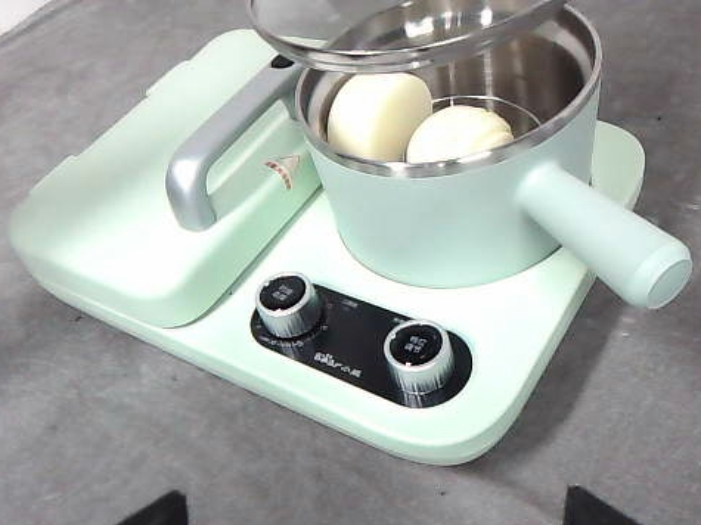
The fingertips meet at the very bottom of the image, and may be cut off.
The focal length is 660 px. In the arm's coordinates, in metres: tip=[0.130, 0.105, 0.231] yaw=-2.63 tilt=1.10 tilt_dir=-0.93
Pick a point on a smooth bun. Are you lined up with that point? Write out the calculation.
Smooth bun: pixel (378, 117)
Where the gripper would land if lowered straight down: below the picture
Gap right in the picture ≈ -0.019 m
Gap up in the picture ≈ 0.278 m
Picture right, in the arm's axes = (cos(yaw), sin(yaw)) = (cos(-2.63), sin(-2.63)) = (-0.872, -0.490)
Picture up, in the arm's axes = (-sin(yaw), cos(yaw)) = (0.490, -0.872)
Move = gap right × picture right + gap up × picture up = -0.019 × (-0.872, -0.490) + 0.278 × (0.490, -0.872) = (0.153, -0.233) m
New position = tip + move = (0.130, 0.105) + (0.153, -0.233) = (0.283, -0.128) m
Distance to move = √(0.153² + (-0.233)²) = 0.279 m
Lined up (within 0.02 m)? 0.279 ≥ 0.02, so no
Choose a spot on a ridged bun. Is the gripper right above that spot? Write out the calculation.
Ridged bun: pixel (459, 133)
Where the gripper would land if lowered straight down: below the picture
Gap right in the picture ≈ 0.023 m
Gap up in the picture ≈ 0.255 m
Picture right, in the arm's axes = (cos(yaw), sin(yaw)) = (cos(-2.63), sin(-2.63)) = (-0.872, -0.490)
Picture up, in the arm's axes = (-sin(yaw), cos(yaw)) = (0.490, -0.872)
Move = gap right × picture right + gap up × picture up = 0.023 × (-0.872, -0.490) + 0.255 × (0.490, -0.872) = (0.105, -0.234) m
New position = tip + move = (0.130, 0.105) + (0.105, -0.234) = (0.235, -0.129) m
Distance to move = √(0.105² + (-0.234)²) = 0.256 m
Lined up (within 0.02 m)? 0.256 ≥ 0.02, so no
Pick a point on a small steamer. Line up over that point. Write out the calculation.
Small steamer: pixel (452, 207)
Where the gripper would land if lowered straight down: below the picture
Gap right in the picture ≈ 0.014 m
Gap up in the picture ≈ 0.205 m
Picture right, in the arm's axes = (cos(yaw), sin(yaw)) = (cos(-2.63), sin(-2.63)) = (-0.872, -0.490)
Picture up, in the arm's axes = (-sin(yaw), cos(yaw)) = (0.490, -0.872)
Move = gap right × picture right + gap up × picture up = 0.014 × (-0.872, -0.490) + 0.205 × (0.490, -0.872) = (0.088, -0.186) m
New position = tip + move = (0.130, 0.105) + (0.088, -0.186) = (0.218, -0.081) m
Distance to move = √(0.088² + (-0.186)²) = 0.206 m
Lined up before moving (within 0.02 m)? 0.206 ≥ 0.02, so no
